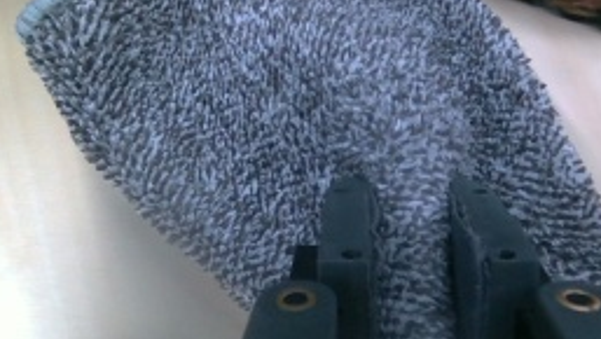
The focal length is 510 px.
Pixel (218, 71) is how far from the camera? 4.8 inches.
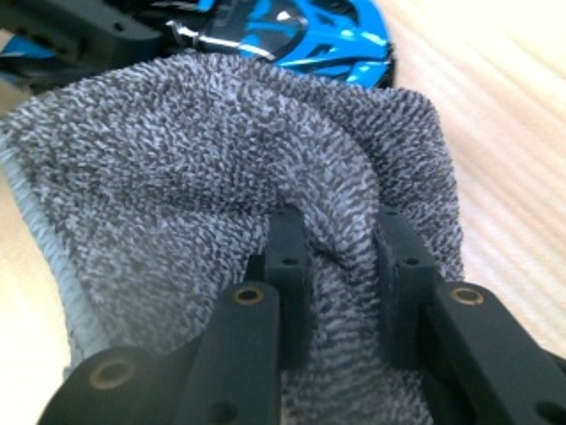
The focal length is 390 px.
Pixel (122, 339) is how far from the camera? 3.0 inches.
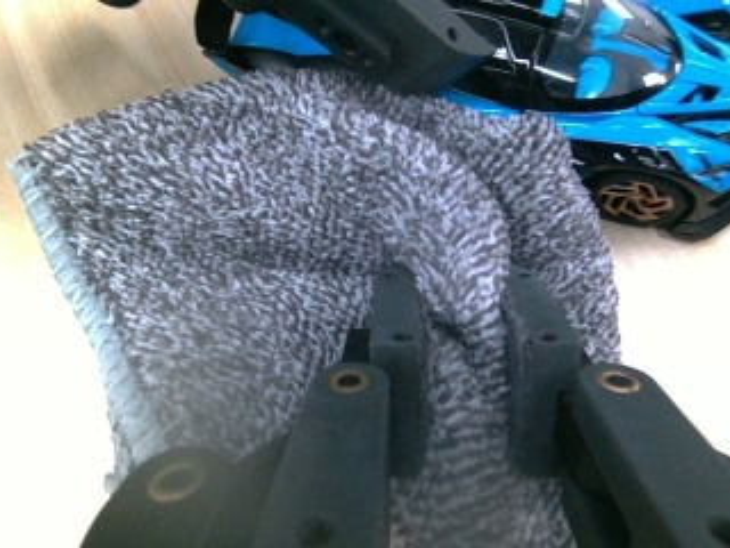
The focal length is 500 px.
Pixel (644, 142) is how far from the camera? 4.1 inches.
